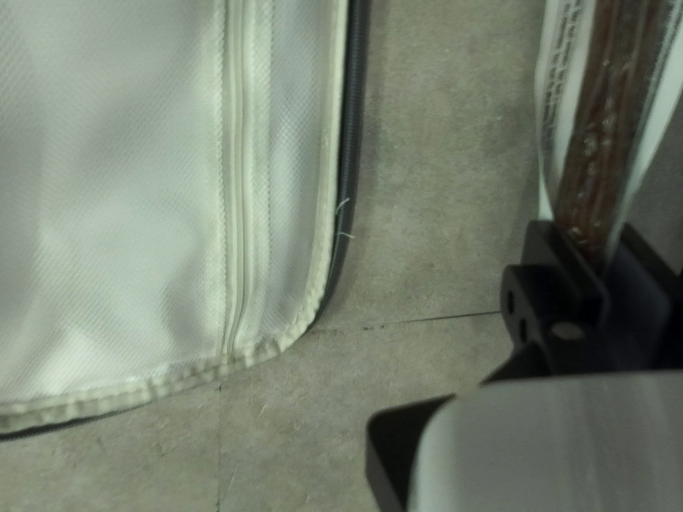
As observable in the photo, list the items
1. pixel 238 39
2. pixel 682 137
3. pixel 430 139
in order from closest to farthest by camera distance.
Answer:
pixel 238 39 → pixel 430 139 → pixel 682 137

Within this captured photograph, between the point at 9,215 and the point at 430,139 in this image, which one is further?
the point at 430,139

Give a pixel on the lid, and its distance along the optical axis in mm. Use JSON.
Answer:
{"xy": [66, 184], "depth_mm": 205}

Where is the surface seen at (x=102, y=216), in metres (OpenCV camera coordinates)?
(-0.091, -0.015, 0.218)

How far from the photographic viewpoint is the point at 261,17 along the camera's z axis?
0.707 feet

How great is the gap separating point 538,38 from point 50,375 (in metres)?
0.266

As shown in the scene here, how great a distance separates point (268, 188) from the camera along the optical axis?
24.8 cm

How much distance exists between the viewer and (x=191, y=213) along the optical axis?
9.30 inches

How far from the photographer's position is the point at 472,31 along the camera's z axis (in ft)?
0.863

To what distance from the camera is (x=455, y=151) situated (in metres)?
0.288

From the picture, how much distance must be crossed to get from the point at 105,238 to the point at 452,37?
6.86 inches

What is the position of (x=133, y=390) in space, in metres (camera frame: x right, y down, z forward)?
(-0.092, 0.059, 0.255)

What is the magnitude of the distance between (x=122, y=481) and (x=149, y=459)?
1.9 centimetres

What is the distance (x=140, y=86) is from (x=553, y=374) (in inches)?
6.69

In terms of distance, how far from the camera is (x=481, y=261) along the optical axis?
326mm

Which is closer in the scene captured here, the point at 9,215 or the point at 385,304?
the point at 9,215

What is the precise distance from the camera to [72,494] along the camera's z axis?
1.010ft

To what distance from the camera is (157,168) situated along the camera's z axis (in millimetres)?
221

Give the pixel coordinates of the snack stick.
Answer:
(603, 103)
